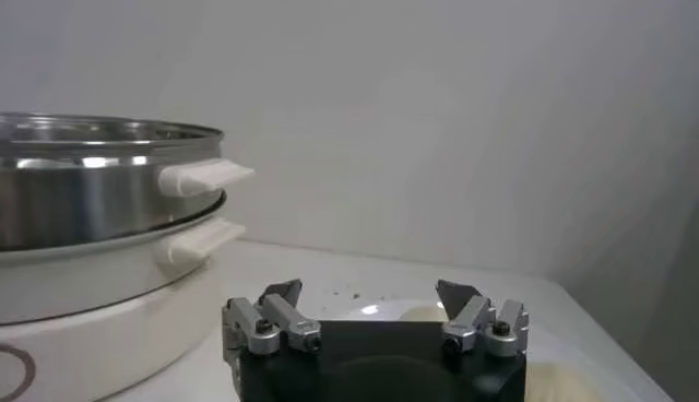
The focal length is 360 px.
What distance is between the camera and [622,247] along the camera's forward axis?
59.7 centimetres

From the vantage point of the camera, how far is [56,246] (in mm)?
242

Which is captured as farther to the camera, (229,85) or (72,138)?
(229,85)

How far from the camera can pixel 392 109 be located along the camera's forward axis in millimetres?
586

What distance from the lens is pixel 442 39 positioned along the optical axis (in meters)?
0.550

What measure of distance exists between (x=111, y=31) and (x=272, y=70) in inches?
11.87

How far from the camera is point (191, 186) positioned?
0.929 ft

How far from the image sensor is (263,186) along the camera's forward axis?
64.6 centimetres

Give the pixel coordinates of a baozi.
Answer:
(421, 314)

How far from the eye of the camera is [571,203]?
58.6 centimetres

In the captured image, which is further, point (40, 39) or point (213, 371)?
point (40, 39)

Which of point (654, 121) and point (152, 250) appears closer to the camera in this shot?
point (152, 250)

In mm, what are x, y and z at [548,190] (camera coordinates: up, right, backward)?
(20, 321, -585)

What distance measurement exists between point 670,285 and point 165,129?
83.3cm

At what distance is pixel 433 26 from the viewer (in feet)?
1.796

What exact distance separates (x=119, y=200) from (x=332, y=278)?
359 millimetres

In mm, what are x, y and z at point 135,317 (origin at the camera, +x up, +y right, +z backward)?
(-95, -181, -295)

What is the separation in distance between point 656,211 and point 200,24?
820 millimetres
